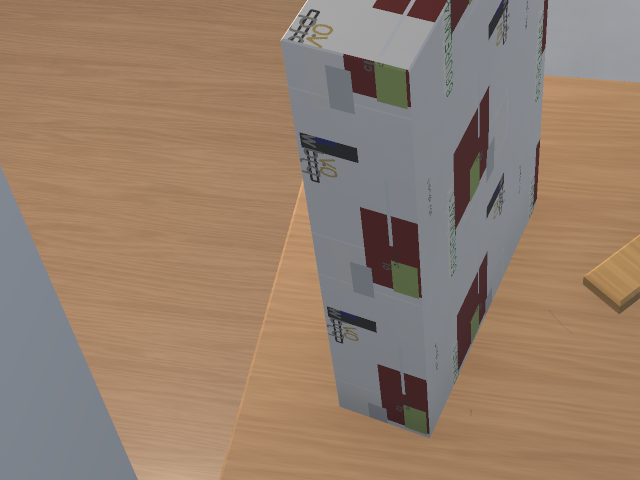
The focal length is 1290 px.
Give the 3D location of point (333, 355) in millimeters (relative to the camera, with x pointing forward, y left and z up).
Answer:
(704, -7, -63)

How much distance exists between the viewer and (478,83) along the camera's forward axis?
606 millimetres

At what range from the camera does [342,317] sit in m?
0.669

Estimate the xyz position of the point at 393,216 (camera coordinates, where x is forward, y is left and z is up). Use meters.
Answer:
(0.581, -0.033, 0.011)

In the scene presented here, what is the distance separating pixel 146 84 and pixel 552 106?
4.116ft

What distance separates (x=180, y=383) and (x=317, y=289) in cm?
92.2

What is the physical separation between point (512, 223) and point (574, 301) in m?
0.061

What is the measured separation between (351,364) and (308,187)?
146mm

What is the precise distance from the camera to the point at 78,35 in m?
2.132

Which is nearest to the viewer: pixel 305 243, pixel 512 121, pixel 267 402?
pixel 512 121

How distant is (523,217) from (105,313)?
3.504ft

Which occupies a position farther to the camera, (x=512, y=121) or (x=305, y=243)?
(x=305, y=243)

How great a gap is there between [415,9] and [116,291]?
1.322 meters

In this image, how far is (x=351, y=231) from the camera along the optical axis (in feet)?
1.984

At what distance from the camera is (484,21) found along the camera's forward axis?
0.585 metres

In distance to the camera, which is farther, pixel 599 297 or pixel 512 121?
pixel 599 297

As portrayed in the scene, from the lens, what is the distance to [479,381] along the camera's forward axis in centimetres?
75.0

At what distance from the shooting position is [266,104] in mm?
1992

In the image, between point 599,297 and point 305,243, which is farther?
point 305,243

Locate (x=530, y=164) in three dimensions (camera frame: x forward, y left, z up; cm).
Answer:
(77.3, -12.6, 4.5)

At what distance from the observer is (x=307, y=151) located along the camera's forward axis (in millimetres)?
572

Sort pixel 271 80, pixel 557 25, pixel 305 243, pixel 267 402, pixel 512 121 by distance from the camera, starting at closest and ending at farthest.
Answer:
pixel 512 121, pixel 267 402, pixel 305 243, pixel 557 25, pixel 271 80

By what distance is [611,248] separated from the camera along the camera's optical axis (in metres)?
0.800
